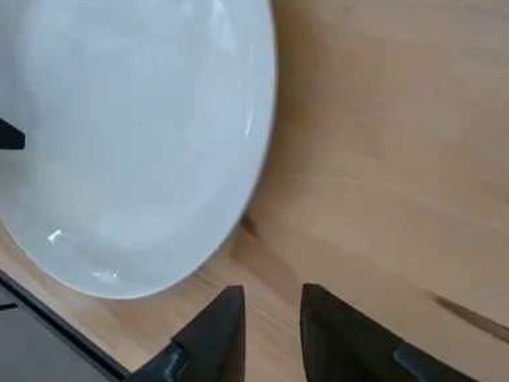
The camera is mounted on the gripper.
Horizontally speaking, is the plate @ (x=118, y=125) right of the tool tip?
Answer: nope
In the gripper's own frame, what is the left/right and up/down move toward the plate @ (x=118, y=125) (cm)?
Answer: left 7.9 cm, up 2.7 cm
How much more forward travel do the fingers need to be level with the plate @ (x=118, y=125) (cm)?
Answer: 15.1 cm
